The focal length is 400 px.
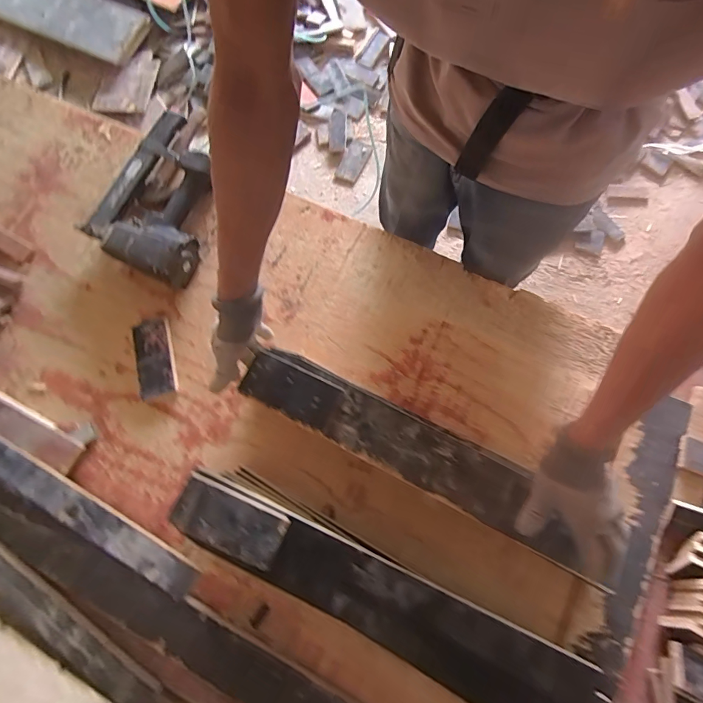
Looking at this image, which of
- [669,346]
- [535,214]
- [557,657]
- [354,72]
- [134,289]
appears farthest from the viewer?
[354,72]

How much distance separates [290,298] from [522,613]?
0.610 metres

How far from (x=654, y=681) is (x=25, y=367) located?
3.574 feet

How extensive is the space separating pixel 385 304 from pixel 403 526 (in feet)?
1.194

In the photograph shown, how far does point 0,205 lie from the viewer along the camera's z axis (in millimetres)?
855

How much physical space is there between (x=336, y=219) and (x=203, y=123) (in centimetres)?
36.7

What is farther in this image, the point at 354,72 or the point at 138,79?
the point at 138,79

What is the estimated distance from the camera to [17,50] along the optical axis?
1898 millimetres

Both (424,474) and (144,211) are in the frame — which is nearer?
(424,474)

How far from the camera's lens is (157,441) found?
71.3 centimetres

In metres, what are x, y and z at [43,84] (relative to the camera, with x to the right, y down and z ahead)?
(-1.344, -1.187, 1.795)

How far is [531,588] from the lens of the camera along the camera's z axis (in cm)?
58.2

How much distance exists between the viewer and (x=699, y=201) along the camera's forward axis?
1230mm

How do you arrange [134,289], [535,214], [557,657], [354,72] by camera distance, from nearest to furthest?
1. [557,657]
2. [535,214]
3. [134,289]
4. [354,72]

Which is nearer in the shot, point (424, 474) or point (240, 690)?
point (424, 474)

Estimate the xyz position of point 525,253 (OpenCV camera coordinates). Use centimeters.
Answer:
(31.2, -17.7, 67.0)

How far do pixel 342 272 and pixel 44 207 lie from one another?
0.641 meters

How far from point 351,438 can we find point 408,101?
0.448 metres

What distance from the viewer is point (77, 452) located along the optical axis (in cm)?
69.8

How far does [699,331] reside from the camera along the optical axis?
314 millimetres

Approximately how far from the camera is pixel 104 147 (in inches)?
34.02

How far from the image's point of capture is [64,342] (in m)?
0.766

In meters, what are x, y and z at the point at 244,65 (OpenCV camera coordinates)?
(-0.090, -0.246, 0.331)
